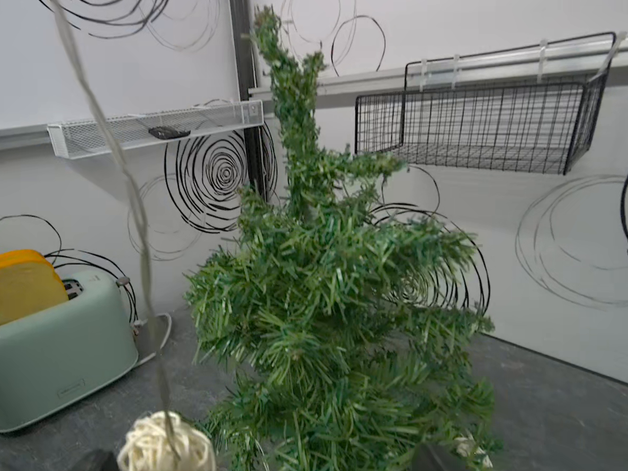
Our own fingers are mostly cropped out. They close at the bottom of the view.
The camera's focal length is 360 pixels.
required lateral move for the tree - Right.
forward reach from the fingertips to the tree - 11.2cm.
